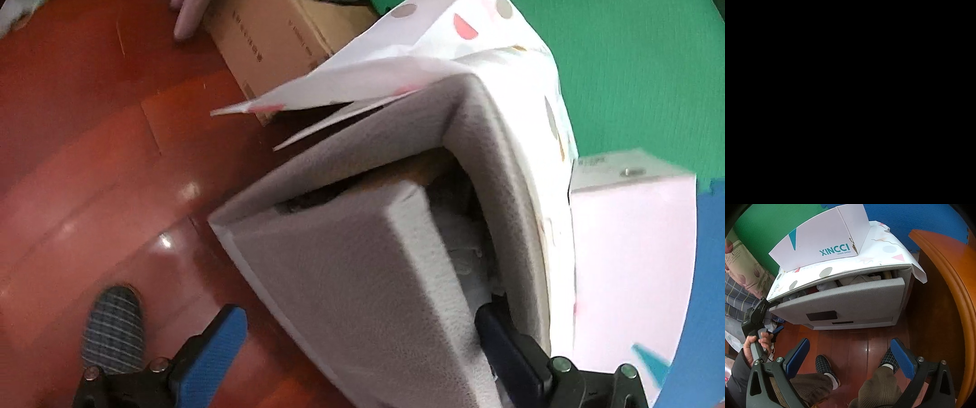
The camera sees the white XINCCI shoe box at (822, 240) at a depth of 158 millimeters.
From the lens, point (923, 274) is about 152 millimeters away.
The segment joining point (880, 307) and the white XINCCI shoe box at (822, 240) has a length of 217 millimeters.
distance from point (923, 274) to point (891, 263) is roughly 86 millimeters
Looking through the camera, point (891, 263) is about 146 millimeters away.
